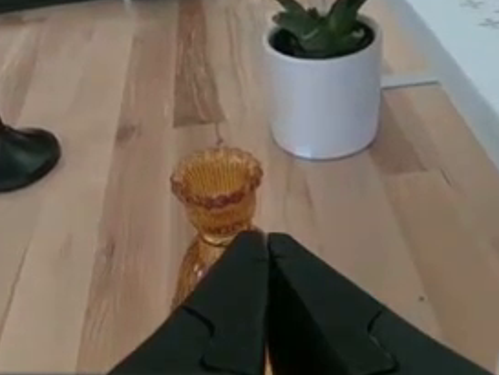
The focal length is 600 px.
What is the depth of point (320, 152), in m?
0.385
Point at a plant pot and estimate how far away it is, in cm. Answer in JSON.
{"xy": [324, 90], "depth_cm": 35.7}
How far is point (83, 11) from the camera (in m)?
0.650
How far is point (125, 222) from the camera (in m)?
0.366
